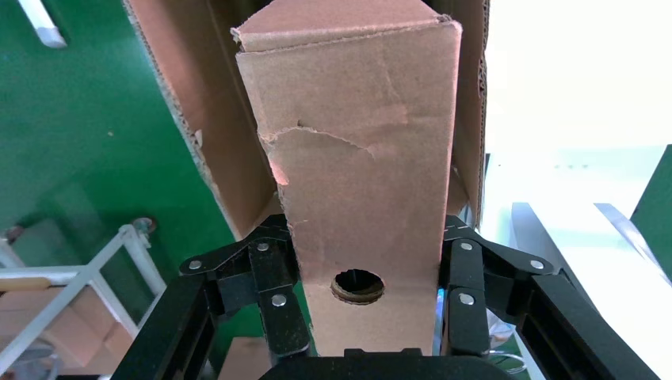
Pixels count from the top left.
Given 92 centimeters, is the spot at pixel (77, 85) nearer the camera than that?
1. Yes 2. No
2. No
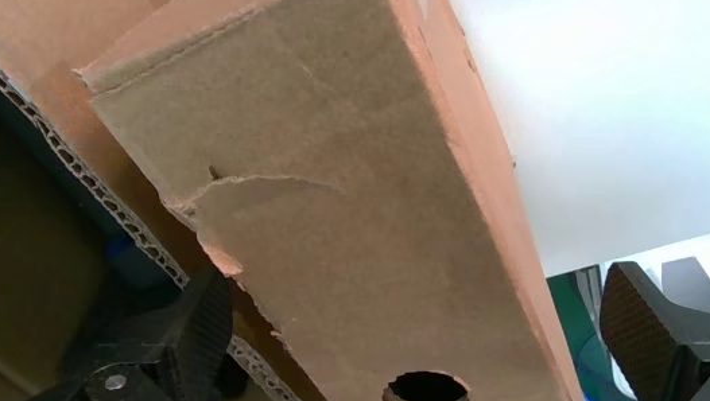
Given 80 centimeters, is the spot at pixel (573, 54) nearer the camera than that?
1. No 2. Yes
2. Yes
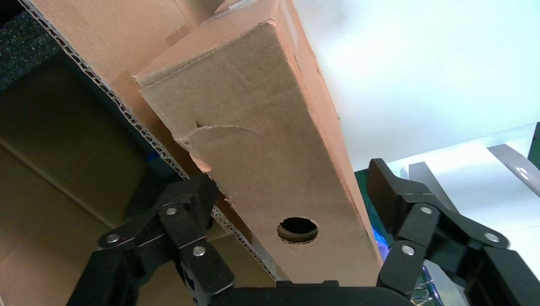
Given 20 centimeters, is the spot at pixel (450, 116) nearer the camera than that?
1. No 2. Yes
1. No
